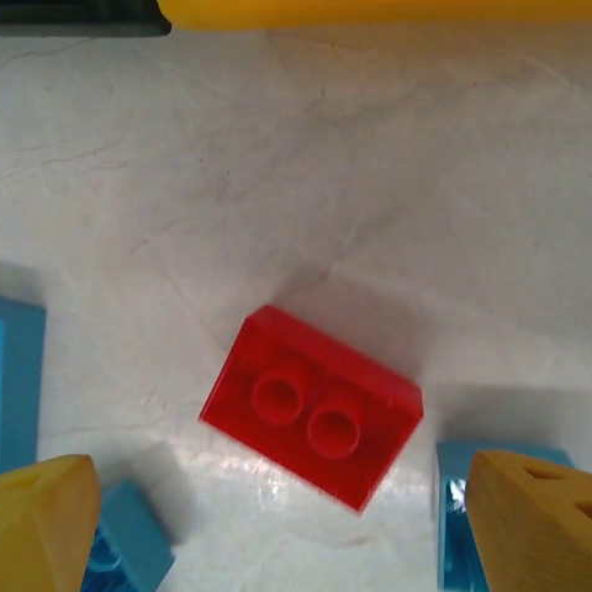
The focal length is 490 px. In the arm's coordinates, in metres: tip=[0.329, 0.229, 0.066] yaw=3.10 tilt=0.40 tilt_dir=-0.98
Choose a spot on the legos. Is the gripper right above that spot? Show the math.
Legos: pixel (312, 408)
Going straight down, the gripper lands at: (308, 422)
Gap right in the image ≈ 0.000 m
Gap up in the image ≈ 0.003 m
Image right, in the arm's axes = (cos(yaw), sin(yaw)) = (cos(3.10), sin(3.10)) = (-0.999, 0.042)
Image up, in the arm's axes = (-sin(yaw), cos(yaw)) = (-0.042, -0.999)
Move = gap right × image right + gap up × image up = 0.000 × (-0.999, 0.042) + 0.003 × (-0.042, -0.999) = (0.000, -0.003) m
New position = tip + move = (0.329, 0.229) + (0.000, -0.003) = (0.329, 0.226) m
Distance to move = √(0.000² + (-0.003)²) = 0.003 m
Lined up (within 0.02 m)? 0.003 < 0.02, so yes
